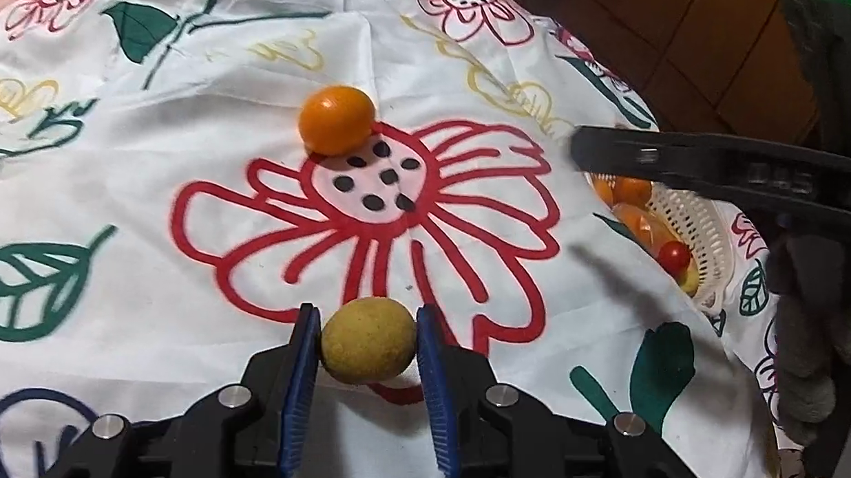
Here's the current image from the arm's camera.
narrower than 9.6 cm, the orange located at <336, 115>? Yes.
Tell me the distance between the orange located at <336, 115> and the small yellow-green fruit located at <367, 342>. (Unit: centimetres) 13.7 cm.
